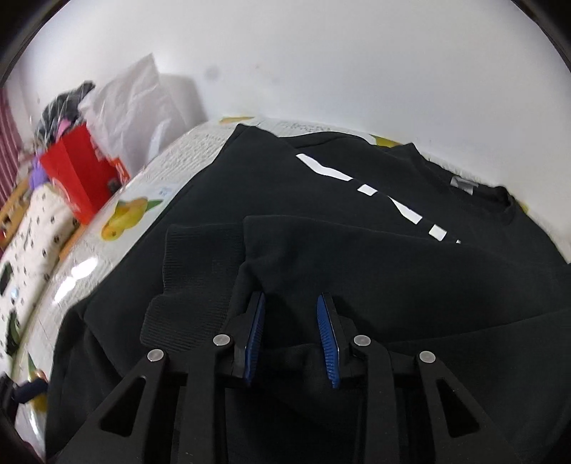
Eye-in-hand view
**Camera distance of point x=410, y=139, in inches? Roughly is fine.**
Close to 10 in.

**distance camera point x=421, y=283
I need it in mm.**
It's roughly 114 mm from the lens.

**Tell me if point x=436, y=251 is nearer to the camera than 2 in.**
no

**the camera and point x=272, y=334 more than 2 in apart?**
yes

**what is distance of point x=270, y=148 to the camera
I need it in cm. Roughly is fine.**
Its depth is about 20 cm.

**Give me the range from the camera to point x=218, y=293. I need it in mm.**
120 mm.

